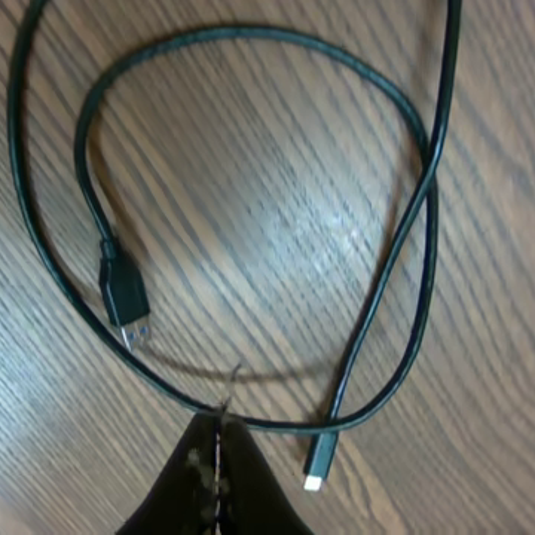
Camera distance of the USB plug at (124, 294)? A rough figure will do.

roughly 20 cm

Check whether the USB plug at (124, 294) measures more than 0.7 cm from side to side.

yep

